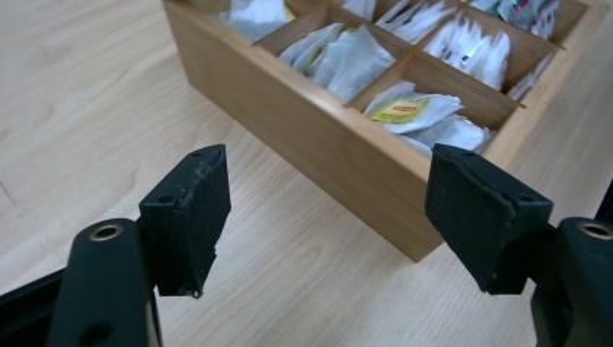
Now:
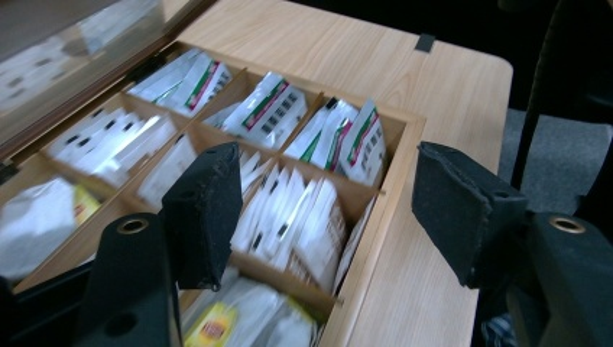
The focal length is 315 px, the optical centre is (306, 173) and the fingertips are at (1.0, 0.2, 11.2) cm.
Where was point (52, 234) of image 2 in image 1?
[268, 25]
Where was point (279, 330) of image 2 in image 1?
[456, 125]
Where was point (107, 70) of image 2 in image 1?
out of view
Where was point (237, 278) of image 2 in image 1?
[413, 92]
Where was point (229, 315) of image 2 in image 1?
[417, 103]
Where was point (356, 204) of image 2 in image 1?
[525, 62]
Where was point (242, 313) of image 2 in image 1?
[431, 100]
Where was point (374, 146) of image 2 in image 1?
[548, 23]
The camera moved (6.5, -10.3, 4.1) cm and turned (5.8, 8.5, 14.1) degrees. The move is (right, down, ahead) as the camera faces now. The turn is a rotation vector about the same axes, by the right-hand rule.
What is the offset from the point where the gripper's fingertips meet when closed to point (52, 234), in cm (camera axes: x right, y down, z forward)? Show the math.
In image 1: (268, 25)
Lens distortion: small
Corrected for the turn = (268, 25) rotated by (-5.8, -8.5, -14.1) degrees = (191, 77)
Disparity in y = 77 - 234 = -157 px
Pixels from centre = 77 - 173 = -96 px
Depth = (focal length · move down - pixels from centre · move ahead) / disparity = (315 · (-10.3) - (-96) · 4.1) / (-157) = (-3244.5 - (-393.6)) / (-157) = -2850.9 / (-157) = 18.2 cm
Right of the camera ≈ -14.9 cm
Down from the camera ≈ 3.6 cm
Offset = (right, down, depth) - fingertips = (-14.9, 3.6, 18.2) - (1.0, 0.2, 11.2) = (-15.9, 3.4, 7.0) cm
Between the fingers? no
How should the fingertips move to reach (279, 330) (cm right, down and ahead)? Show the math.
In image 1: (456, 125)
Lens distortion: small
Corrected for the turn = (456, 125) rotated by (-5.8, -8.5, -14.1) degrees = (390, 132)
Disparity in y = 132 - 330 = -198 px
Pixels from centre = 132 - 173 = -41 px
Depth = (focal length · move down - pixels from centre · move ahead) / disparity = (315 · (-10.3) - (-41) · 4.1) / (-198) = (-3244.5 - (-168.1)) / (-198) = -3076.4 / (-198) = 15.5 cm
Right of the camera = (x - centre x) · depth / focal length = (279 - 306) · 15.5 / 315 = -1.3 cm
Down from the camera = (y - centre y) · depth / focal length = (330 - 173) · 15.5 / 315 = 7.7 cm
Offset = (right, down, depth) - fingertips = (-1.3, 7.7, 15.5) - (1.0, 0.2, 11.2) = (-2.3, 7.5, 4.3) cm
Between the fingers? no
